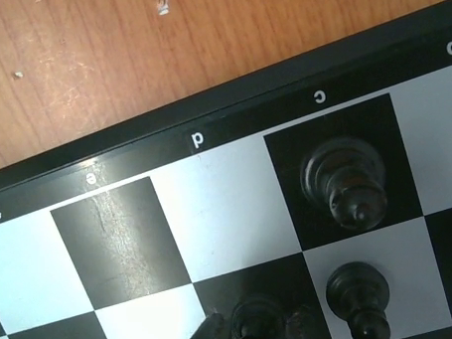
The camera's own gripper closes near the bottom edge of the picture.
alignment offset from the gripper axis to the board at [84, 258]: 49 millimeters left / 8 millimeters up
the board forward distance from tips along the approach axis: 19 millimeters
